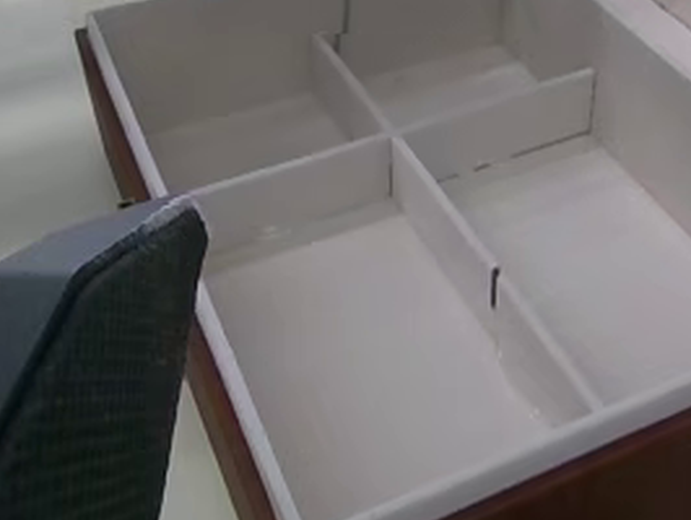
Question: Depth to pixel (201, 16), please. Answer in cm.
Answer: From the lens, pixel (201, 16) is about 35.4 cm away.

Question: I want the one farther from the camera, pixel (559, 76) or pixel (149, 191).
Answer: In terms of distance to the camera, between pixel (559, 76) and pixel (149, 191) the larger belongs to pixel (559, 76).

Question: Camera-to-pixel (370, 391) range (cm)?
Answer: Measured from the camera, pixel (370, 391) is 28.8 cm away.

